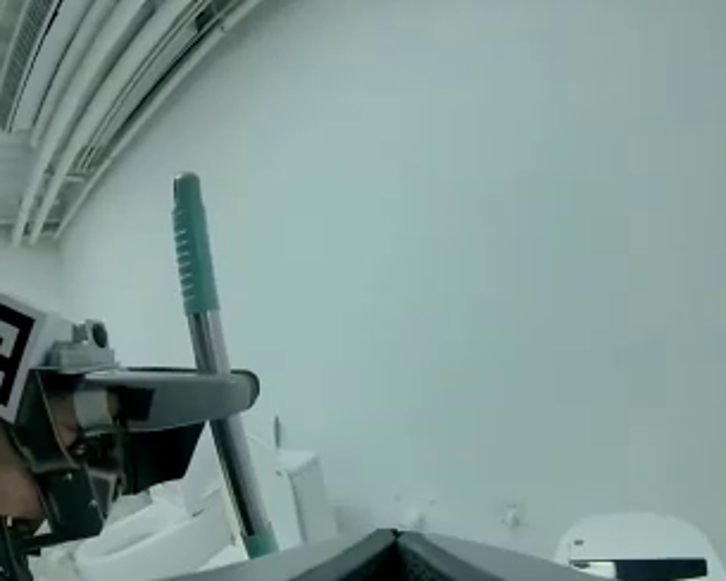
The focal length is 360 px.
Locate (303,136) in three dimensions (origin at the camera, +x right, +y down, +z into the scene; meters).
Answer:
(-0.213, -0.543, 1.257)

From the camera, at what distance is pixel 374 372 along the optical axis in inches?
44.35

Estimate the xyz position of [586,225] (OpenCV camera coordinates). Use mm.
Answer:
(540, -176, 790)

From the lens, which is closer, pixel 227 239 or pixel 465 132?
pixel 465 132

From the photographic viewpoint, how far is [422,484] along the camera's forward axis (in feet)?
3.405

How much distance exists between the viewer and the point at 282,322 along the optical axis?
1338mm

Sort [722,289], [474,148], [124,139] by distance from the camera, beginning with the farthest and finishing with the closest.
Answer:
[124,139]
[474,148]
[722,289]

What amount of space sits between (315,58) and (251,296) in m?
0.917

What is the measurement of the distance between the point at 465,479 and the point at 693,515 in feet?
2.188

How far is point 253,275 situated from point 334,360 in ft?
1.610

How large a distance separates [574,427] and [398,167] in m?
0.886

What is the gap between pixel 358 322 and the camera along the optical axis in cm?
115.5

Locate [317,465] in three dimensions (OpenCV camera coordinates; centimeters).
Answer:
(-14.2, 50.8, 97.5)

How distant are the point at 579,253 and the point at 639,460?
0.561 meters

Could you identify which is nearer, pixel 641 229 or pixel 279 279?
pixel 641 229

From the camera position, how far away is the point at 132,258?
6.585ft

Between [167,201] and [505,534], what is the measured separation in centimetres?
205.4

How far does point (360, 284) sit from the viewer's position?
114.7 centimetres

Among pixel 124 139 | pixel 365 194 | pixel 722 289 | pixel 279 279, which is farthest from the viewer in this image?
pixel 124 139

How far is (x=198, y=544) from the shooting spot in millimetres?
1140

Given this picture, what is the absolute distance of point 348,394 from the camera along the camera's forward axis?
1.187 meters

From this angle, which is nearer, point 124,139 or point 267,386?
point 267,386

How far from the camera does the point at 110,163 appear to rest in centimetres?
209.6
